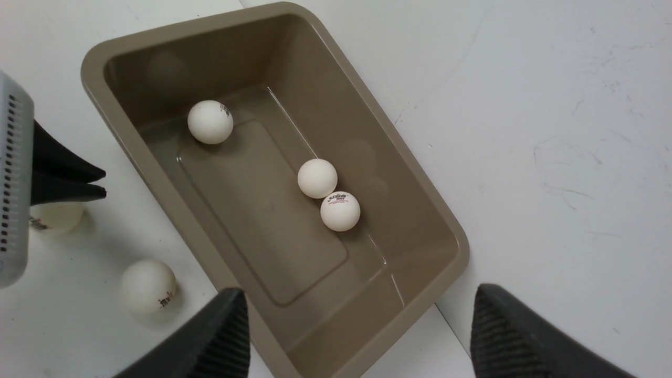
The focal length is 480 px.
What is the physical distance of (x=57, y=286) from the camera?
0.354 meters

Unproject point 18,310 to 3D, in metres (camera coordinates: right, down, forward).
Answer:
(-0.232, 0.080, 0.337)

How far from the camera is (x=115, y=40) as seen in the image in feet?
1.159

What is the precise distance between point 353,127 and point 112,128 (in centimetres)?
22.2

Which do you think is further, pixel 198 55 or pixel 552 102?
pixel 198 55

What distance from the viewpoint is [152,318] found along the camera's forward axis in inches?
14.88

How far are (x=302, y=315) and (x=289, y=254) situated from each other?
2.28 inches

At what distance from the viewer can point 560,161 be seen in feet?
1.224

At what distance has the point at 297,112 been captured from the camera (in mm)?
511

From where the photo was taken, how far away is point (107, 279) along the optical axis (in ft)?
1.223

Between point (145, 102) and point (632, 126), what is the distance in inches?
14.90

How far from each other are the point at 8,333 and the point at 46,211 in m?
0.087

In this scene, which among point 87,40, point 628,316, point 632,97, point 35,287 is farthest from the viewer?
point 87,40

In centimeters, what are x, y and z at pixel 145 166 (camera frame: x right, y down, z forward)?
(-13.8, -2.1, 32.7)

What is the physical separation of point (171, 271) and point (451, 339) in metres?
0.309

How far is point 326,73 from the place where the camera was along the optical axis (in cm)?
46.6

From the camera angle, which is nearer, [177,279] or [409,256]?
[177,279]

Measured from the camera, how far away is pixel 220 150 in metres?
0.461

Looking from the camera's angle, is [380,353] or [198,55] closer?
[380,353]

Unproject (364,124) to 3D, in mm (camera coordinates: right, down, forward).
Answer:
(17, -71, 463)

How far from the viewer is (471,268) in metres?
0.477

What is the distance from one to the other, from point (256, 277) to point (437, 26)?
0.268 meters

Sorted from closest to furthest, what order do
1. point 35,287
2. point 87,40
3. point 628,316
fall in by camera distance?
point 35,287 → point 628,316 → point 87,40
